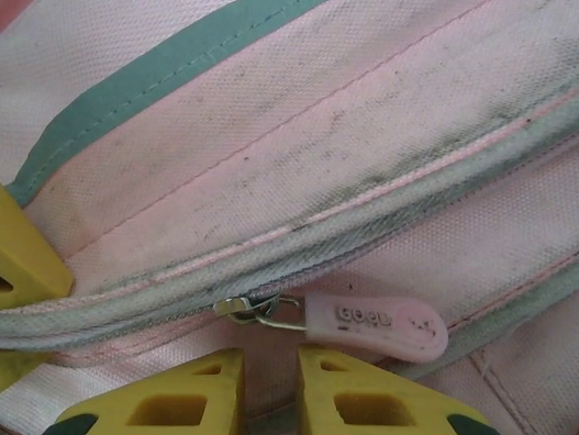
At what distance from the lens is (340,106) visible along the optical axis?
10.3cm

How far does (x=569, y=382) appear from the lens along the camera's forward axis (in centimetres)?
9.3

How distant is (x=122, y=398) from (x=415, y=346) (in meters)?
0.06

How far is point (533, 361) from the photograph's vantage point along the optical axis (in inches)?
3.77

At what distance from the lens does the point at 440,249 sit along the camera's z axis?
3.77 inches

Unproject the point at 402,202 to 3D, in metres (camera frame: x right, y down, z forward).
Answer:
(0.024, -0.003, 0.094)

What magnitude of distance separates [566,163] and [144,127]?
10.2 cm

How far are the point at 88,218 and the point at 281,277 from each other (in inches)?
2.05

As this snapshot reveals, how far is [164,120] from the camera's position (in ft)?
0.35

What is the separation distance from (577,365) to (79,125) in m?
0.13

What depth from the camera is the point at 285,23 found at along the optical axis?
101 millimetres

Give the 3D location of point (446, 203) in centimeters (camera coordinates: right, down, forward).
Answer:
(3.6, -0.3, 9.9)

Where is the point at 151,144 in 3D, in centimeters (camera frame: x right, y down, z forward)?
(-3.5, -1.8, 10.7)

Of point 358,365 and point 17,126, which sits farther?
point 17,126

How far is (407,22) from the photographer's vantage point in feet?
0.33

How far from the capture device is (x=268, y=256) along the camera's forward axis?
93mm

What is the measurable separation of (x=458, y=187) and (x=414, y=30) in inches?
1.55

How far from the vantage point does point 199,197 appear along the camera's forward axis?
0.347 feet

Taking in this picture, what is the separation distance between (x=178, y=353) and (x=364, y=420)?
52mm
